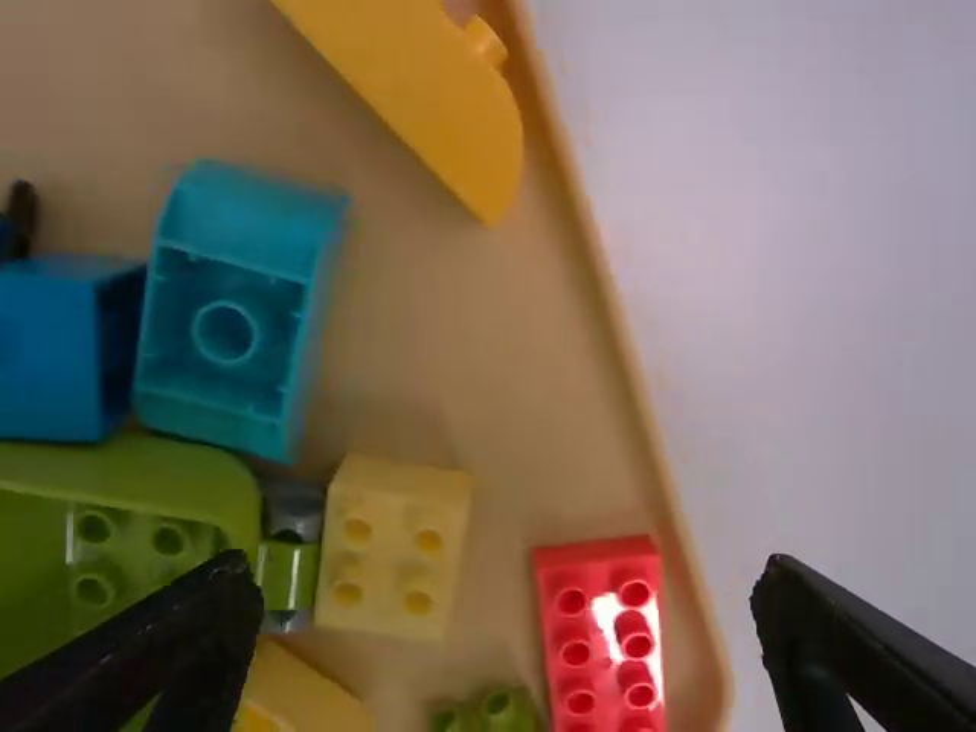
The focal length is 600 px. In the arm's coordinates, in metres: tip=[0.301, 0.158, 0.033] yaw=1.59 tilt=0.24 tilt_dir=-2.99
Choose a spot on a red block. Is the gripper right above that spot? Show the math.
Red block: pixel (606, 629)
Going straight down, the gripper lands at: (510, 454)
Gap right in the image ~ 0.026 m
Gap up in the image ~ -0.048 m
Image right, in the arm's axes = (cos(yaw), sin(yaw)) = (cos(1.59), sin(1.59)) = (-0.019, 1.000)
Image up, in the arm's axes = (-sin(yaw), cos(yaw)) = (-1.000, -0.019)
Move = gap right * image right + gap up * image up = 0.026 * (-0.019, 1.000) + (-0.048) * (-1.000, -0.019) = (0.048, 0.027) m
Goal = tip + move = (0.301, 0.158) + (0.048, 0.027) = (0.349, 0.185) m
Distance to move = sqrt(0.048**2 + 0.027**2) = 0.055 m
Lined up (within 0.02 m)? 0.055 >= 0.02, so no
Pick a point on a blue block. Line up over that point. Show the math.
Blue block: pixel (54, 348)
Going straight down, the gripper lands at: (510, 454)
Gap right in the image ~ -0.085 m
Gap up in the image ~ 0.035 m
Image right, in the arm's axes = (cos(yaw), sin(yaw)) = (cos(1.59), sin(1.59)) = (-0.019, 1.000)
Image up, in the arm's axes = (-sin(yaw), cos(yaw)) = (-1.000, -0.019)
Move = gap right * image right + gap up * image up = -0.085 * (-0.019, 1.000) + 0.035 * (-1.000, -0.019) = (-0.033, -0.086) m
Goal = tip + move = (0.301, 0.158) + (-0.033, -0.086) = (0.268, 0.072) m
Distance to move = sqrt((-0.033)**2 + (-0.086)**2) = 0.092 m
Already lined up (within 0.02 m)? 0.092 >= 0.02, so no
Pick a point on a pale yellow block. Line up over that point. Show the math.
Pale yellow block: pixel (394, 546)
Going straight down, the gripper lands at: (510, 454)
Gap right in the image ~ -0.026 m
Gap up in the image ~ -0.014 m
Image right, in the arm's axes = (cos(yaw), sin(yaw)) = (cos(1.59), sin(1.59)) = (-0.019, 1.000)
Image up, in the arm's axes = (-sin(yaw), cos(yaw)) = (-1.000, -0.019)
Move = gap right * image right + gap up * image up = -0.026 * (-0.019, 1.000) + (-0.014) * (-1.000, -0.019) = (0.014, -0.026) m
Goal = tip + move = (0.301, 0.158) + (0.014, -0.026) = (0.315, 0.132) m
Distance to move = sqrt(0.014**2 + (-0.026)**2) = 0.030 m
Already lined up (within 0.02 m)? 0.030 >= 0.02, so no
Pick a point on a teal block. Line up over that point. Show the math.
Teal block: pixel (237, 305)
Going straight down, the gripper lands at: (510, 454)
Gap right in the image ~ -0.054 m
Gap up in the image ~ 0.041 m
Image right, in the arm's axes = (cos(yaw), sin(yaw)) = (cos(1.59), sin(1.59)) = (-0.019, 1.000)
Image up, in the arm's axes = (-sin(yaw), cos(yaw)) = (-1.000, -0.019)
Move = gap right * image right + gap up * image up = -0.054 * (-0.019, 1.000) + 0.041 * (-1.000, -0.019) = (-0.040, -0.055) m
Goal = tip + move = (0.301, 0.158) + (-0.040, -0.055) = (0.261, 0.103) m
Distance to move = sqrt((-0.040)**2 + (-0.055)**2) = 0.068 m
Already lined up (within 0.02 m)? 0.068 >= 0.02, so no
